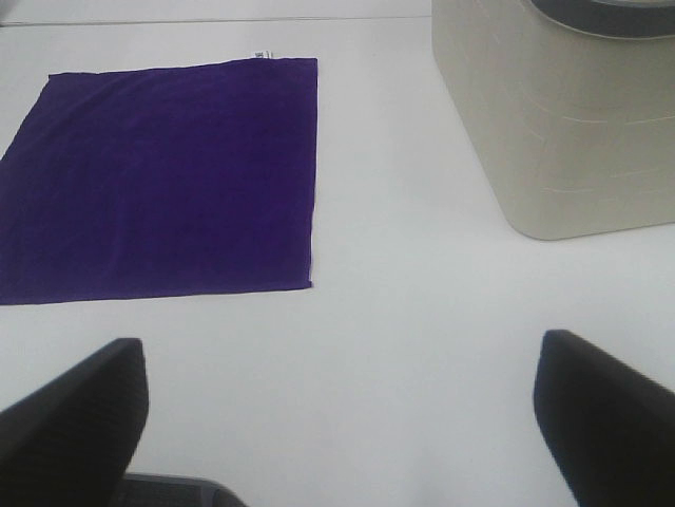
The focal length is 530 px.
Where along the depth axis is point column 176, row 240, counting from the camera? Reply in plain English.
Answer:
The depth of point column 176, row 240 is 46.9 cm.
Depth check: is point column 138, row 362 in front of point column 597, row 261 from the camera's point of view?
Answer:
Yes.
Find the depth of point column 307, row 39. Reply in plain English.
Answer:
Along the camera's viewing axis, point column 307, row 39 is 65.5 cm out.
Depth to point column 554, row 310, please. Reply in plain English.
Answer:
The picture puts point column 554, row 310 at a depth of 39.5 cm.
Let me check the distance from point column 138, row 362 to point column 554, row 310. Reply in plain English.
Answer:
The vector from point column 138, row 362 to point column 554, row 310 has a length of 34.6 cm.
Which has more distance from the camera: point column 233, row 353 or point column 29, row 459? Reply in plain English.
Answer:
Between point column 29, row 459 and point column 233, row 353, the object deeper in the scene is point column 233, row 353.
